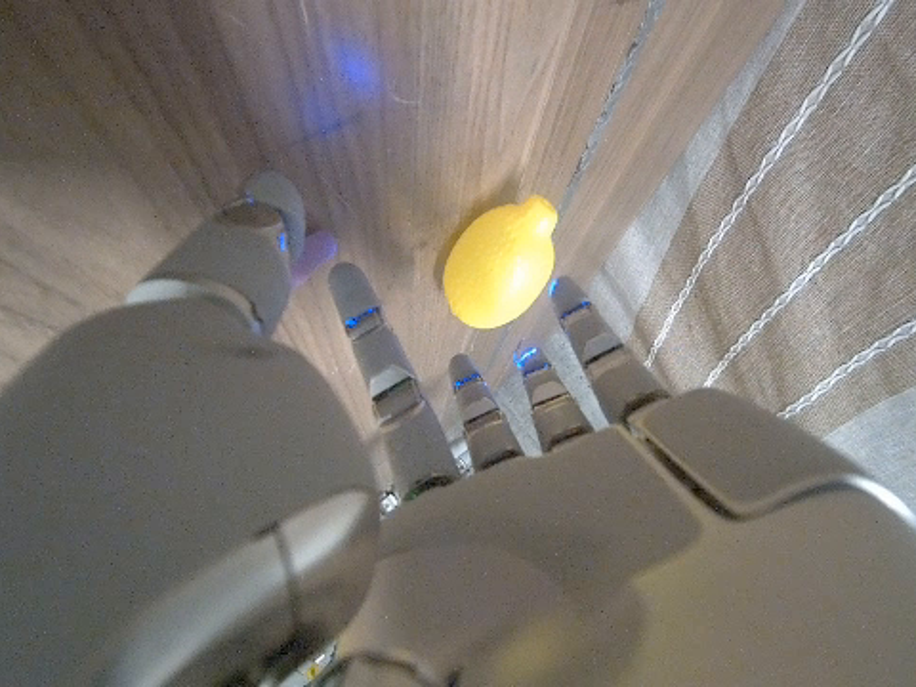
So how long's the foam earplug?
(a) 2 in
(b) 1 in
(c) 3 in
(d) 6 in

c

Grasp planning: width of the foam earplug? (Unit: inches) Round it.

2 in

